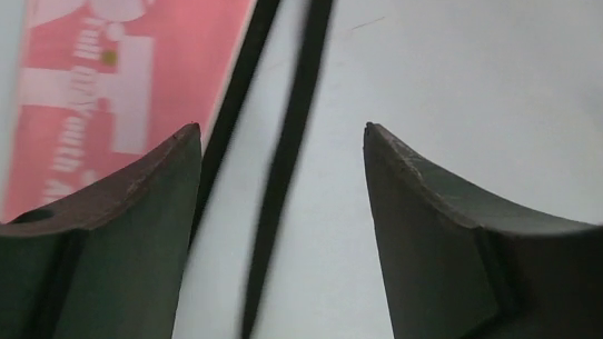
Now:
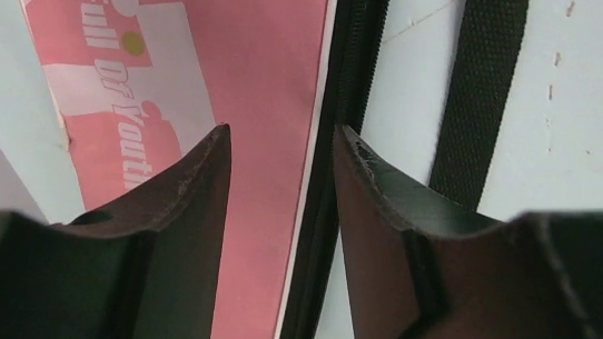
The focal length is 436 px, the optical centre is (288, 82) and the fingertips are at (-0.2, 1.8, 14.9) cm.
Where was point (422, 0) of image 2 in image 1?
[275, 57]
